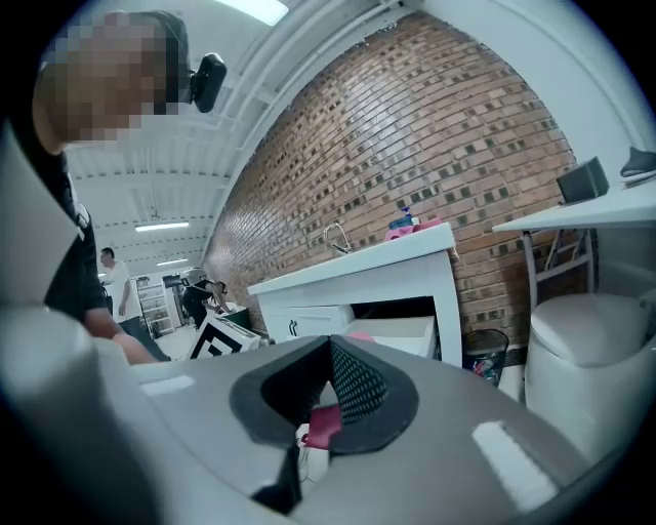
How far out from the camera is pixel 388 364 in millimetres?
67

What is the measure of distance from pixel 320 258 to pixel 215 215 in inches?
132.14

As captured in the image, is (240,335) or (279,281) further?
(279,281)

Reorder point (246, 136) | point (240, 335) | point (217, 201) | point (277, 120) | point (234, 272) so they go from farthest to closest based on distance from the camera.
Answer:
point (217, 201)
point (234, 272)
point (246, 136)
point (277, 120)
point (240, 335)

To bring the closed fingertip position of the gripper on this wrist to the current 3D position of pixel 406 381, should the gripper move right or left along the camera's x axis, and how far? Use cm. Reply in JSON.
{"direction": "right", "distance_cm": 3.9}

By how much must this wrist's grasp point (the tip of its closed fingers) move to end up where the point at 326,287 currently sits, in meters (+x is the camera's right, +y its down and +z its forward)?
(-0.006, 0.036, 0.407)

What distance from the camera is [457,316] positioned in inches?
10.75

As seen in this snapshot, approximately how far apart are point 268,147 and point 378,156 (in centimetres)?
134.3

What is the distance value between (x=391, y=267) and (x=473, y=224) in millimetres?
549

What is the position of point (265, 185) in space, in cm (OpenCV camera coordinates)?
(-69.3, -82.1, 150.7)

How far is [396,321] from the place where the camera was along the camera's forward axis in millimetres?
399

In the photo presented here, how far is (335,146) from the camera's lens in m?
0.91

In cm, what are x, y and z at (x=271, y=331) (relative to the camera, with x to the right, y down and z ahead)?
(-36.8, 44.1, 88.5)

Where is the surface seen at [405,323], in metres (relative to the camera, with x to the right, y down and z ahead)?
(0.204, 0.170, 0.381)

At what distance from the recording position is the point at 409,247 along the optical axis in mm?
298

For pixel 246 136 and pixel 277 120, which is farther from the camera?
pixel 246 136

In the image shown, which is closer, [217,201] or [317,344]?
[317,344]

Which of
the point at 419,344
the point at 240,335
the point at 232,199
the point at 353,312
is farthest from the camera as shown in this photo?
the point at 232,199

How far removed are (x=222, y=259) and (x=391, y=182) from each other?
3626 mm

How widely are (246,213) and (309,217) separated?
1.26m

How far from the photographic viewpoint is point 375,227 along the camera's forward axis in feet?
2.78

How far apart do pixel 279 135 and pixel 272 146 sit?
5.72 inches

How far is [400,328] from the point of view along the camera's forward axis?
1.282 ft

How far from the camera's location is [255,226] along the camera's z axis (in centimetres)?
176.9

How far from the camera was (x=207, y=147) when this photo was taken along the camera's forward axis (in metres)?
1.65

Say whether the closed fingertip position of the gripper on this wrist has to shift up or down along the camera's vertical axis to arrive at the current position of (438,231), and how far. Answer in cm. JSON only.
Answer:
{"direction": "up", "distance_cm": 11.0}

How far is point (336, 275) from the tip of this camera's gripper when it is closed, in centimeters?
32.7
